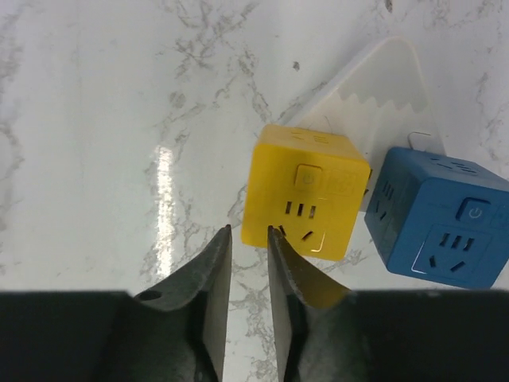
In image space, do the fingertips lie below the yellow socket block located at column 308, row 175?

Yes

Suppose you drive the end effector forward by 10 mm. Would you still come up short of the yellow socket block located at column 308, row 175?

Yes

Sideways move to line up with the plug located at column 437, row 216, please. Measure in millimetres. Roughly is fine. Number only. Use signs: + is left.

-95

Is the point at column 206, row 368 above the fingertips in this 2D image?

No

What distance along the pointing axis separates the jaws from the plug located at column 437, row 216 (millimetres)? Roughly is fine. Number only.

10

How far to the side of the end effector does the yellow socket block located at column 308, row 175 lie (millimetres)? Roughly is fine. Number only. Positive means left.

-29

